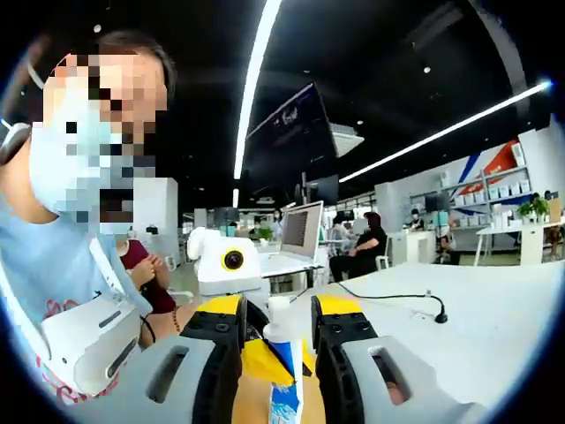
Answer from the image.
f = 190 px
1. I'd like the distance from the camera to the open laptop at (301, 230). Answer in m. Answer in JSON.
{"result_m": 0.810}
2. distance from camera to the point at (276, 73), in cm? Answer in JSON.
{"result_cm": 199.4}
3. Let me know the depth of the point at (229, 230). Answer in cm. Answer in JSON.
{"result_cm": 414.2}
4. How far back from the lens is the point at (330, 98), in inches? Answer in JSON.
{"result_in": 94.5}
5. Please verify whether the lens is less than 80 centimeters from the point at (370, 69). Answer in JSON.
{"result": false}
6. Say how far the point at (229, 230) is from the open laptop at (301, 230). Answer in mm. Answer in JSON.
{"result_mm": 3566}
